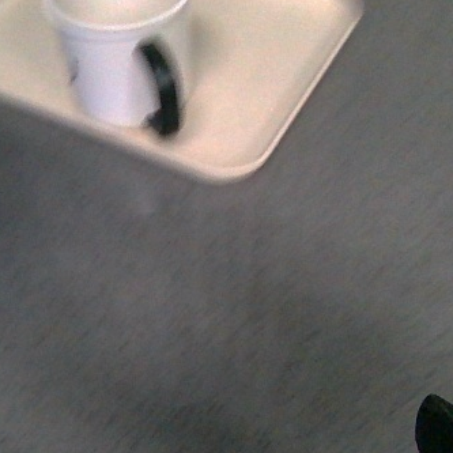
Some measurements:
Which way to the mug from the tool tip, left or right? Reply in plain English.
To grasp the mug, the jaws have to slide left.
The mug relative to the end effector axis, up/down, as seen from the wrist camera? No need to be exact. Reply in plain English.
According to the wrist camera, the mug sits relative to the claw's center line at 5 cm up.
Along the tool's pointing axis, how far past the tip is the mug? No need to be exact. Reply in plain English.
In the pointing direction, the distance still to close between the jaws and the mug is 34 cm.
